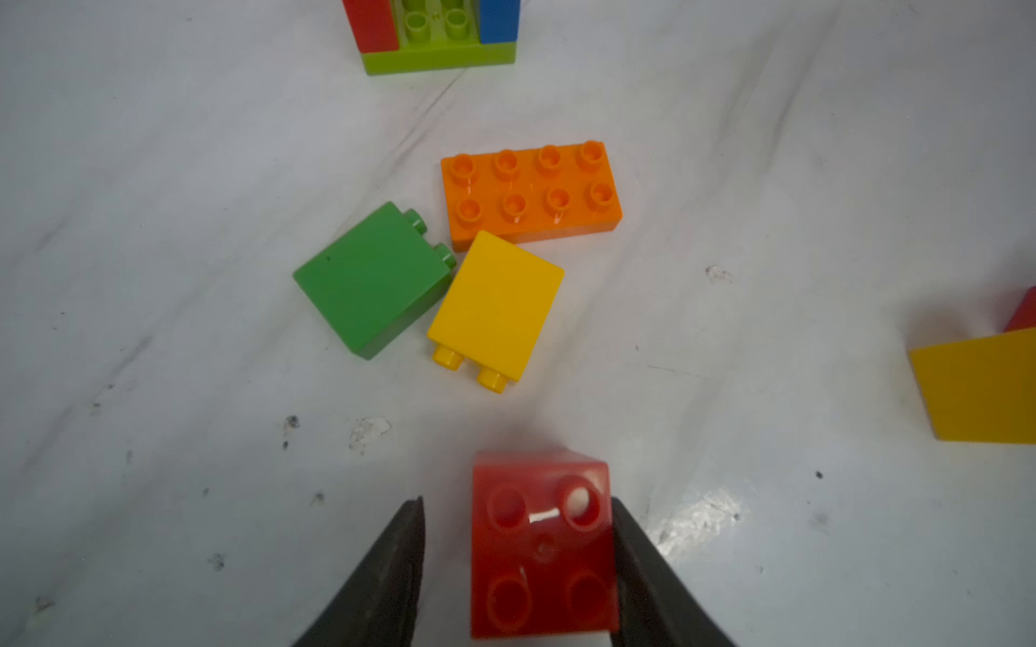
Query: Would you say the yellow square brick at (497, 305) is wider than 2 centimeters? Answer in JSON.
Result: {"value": true}
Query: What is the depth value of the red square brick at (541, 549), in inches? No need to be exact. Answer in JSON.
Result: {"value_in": 3}
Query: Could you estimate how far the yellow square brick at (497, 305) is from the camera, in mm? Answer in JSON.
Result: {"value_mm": 114}
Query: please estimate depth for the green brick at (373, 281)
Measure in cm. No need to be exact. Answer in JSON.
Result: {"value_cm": 11}
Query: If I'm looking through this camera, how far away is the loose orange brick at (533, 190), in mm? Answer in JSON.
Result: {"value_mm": 132}
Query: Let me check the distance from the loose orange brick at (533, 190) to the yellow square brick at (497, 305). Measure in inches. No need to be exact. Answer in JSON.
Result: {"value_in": 2}
